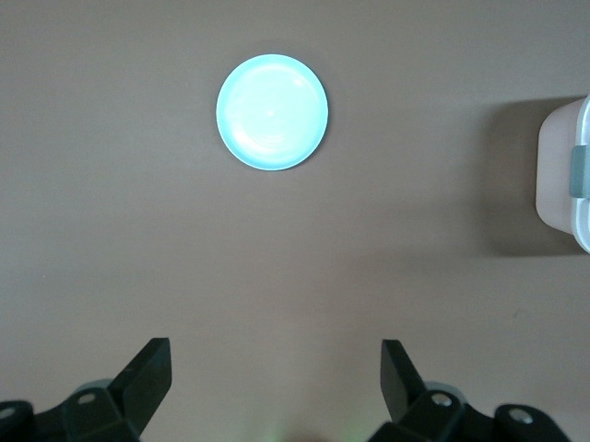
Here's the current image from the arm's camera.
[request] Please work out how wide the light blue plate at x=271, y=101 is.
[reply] about 18 cm
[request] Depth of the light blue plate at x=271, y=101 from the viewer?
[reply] about 59 cm
